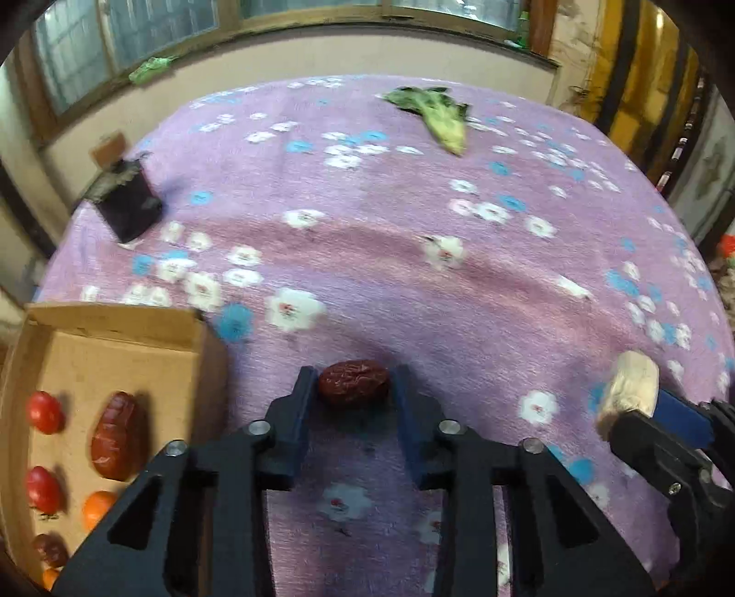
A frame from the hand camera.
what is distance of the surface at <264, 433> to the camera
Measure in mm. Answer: Approximately 75 millimetres.
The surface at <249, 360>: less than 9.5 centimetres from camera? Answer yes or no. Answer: no
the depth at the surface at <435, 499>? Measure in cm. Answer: 9.7 centimetres or so.
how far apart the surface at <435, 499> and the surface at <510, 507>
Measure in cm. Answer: It comes to 5.1 centimetres.
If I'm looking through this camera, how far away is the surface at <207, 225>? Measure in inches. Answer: It's 7.1 inches away.
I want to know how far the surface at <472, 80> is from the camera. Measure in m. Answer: Its depth is about 0.829 metres.
